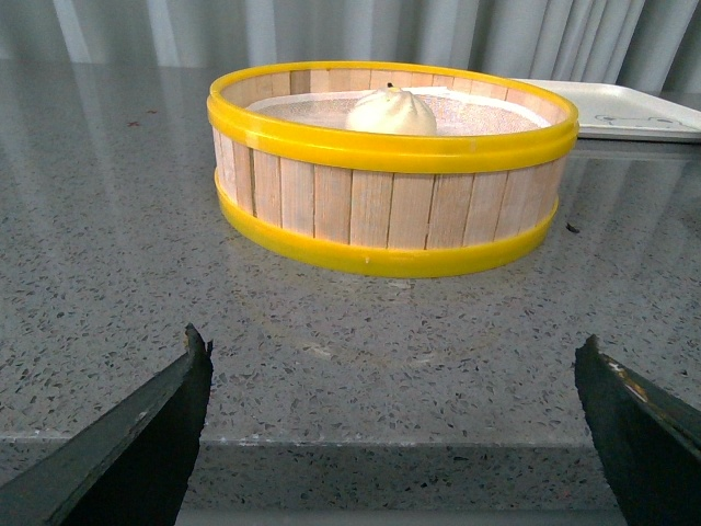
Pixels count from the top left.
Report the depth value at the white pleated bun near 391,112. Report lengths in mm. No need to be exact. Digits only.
255
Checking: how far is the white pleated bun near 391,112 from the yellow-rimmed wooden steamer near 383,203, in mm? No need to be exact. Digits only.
90
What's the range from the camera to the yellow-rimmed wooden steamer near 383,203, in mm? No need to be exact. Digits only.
192
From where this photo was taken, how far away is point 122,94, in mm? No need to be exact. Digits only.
540
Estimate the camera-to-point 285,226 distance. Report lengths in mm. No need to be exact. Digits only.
214
